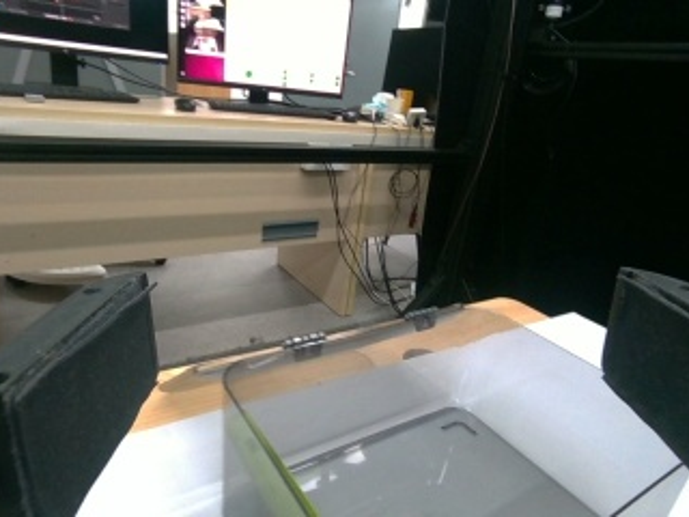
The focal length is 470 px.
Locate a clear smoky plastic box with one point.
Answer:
(431, 429)

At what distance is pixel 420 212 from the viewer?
71.66 inches

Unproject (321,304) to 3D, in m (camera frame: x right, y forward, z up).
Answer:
(-0.096, 1.928, -0.190)

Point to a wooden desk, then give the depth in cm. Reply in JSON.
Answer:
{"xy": [143, 216], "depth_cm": 131.7}

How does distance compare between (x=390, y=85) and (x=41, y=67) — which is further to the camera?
(x=390, y=85)

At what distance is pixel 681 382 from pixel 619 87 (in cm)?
144.6

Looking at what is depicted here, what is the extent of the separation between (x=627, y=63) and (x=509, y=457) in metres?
1.251

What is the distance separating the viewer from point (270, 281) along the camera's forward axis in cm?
209.5

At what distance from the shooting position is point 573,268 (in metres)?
1.449

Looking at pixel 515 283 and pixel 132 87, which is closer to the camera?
pixel 515 283

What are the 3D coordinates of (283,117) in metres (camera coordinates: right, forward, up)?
(-0.204, 1.532, 0.465)

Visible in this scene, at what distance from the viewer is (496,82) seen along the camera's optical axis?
1.348 meters

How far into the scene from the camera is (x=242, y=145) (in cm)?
108.2

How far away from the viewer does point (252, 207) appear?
148.3 cm

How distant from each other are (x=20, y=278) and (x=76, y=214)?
2.318 feet

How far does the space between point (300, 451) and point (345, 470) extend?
0.118 feet

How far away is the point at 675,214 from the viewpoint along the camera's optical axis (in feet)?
3.906

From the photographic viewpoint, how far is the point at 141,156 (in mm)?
947

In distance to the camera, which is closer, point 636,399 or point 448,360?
point 636,399
